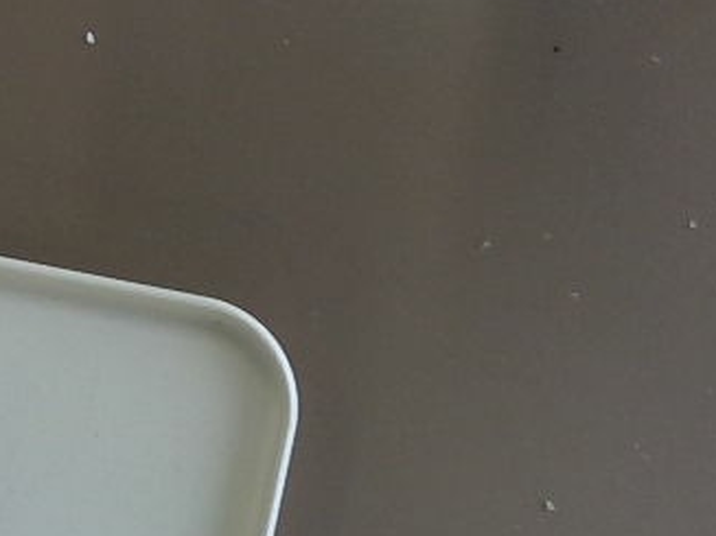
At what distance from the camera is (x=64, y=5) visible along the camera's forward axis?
0.321m

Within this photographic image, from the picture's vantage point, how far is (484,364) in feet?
1.056

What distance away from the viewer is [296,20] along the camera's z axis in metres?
0.322

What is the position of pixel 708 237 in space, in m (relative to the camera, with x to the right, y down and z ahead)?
(0.110, -0.010, 0.323)

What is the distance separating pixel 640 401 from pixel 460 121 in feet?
0.343

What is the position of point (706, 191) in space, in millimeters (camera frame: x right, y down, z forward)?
(109, -24, 323)

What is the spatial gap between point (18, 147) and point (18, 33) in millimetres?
37

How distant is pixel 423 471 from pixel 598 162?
11.2 cm

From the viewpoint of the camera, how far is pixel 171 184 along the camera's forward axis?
0.321m

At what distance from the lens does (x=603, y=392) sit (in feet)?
1.057

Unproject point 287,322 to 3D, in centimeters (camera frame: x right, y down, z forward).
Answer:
(-2.2, 1.7, 32.2)

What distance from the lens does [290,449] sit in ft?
1.035

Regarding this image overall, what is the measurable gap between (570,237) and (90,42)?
0.165 m

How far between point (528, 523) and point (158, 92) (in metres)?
0.180

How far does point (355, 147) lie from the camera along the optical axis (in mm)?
322

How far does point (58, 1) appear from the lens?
32.1 cm

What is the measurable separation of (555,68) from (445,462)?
0.129 metres

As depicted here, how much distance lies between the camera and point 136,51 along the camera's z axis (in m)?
0.321
